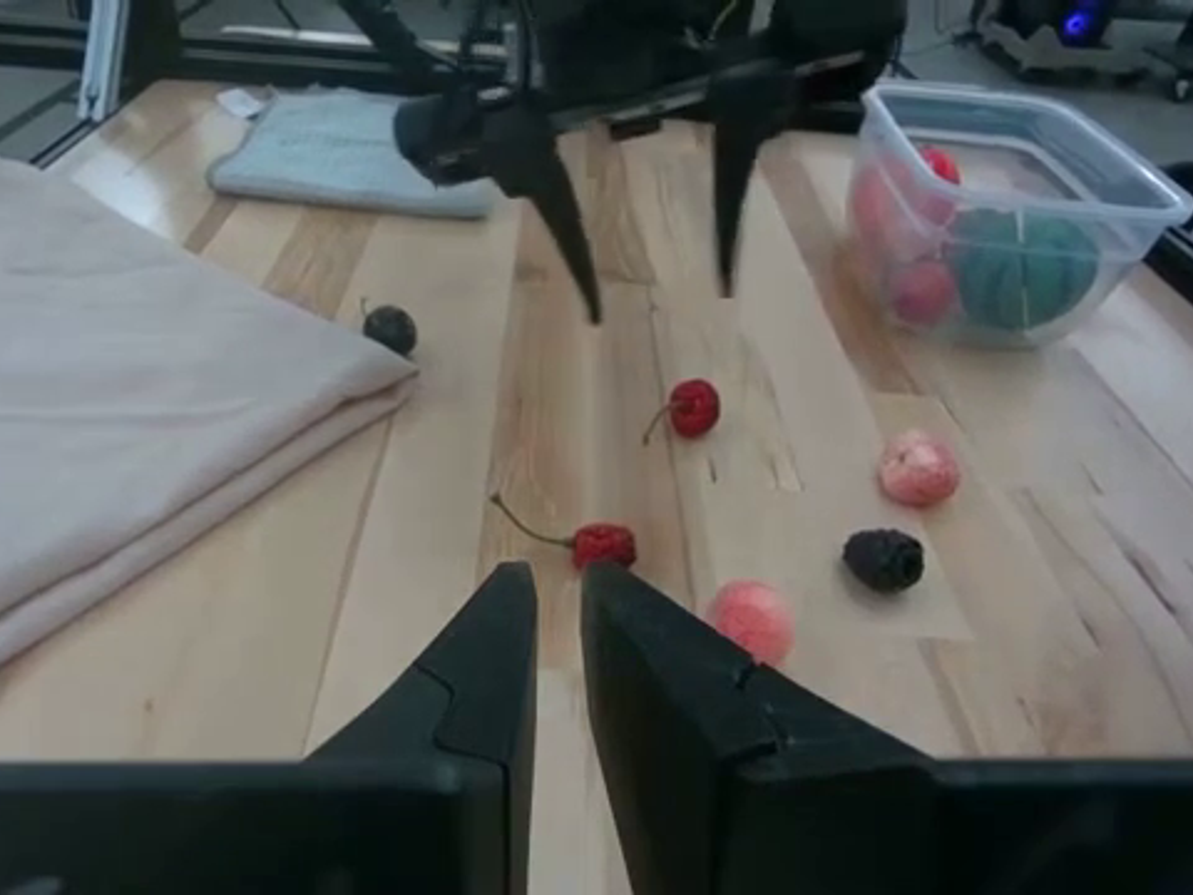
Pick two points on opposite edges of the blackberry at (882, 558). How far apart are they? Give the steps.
True size ≈ 2.3 cm
Edge pixels: (882, 528), (882, 592)
Size in pixels = 592 - 528 = 64 px
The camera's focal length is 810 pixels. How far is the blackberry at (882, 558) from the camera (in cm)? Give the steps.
Depth = focal length · true size / size in pixels = 810 · 2.3 / 64 = 29.1 cm
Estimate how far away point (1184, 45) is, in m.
3.641
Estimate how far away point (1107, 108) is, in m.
3.578
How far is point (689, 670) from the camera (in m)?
0.073
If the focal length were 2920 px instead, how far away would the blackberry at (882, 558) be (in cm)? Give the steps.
Depth = focal length · true size / size in pixels = 2920 · 2.3 / 64 = 104.9 cm
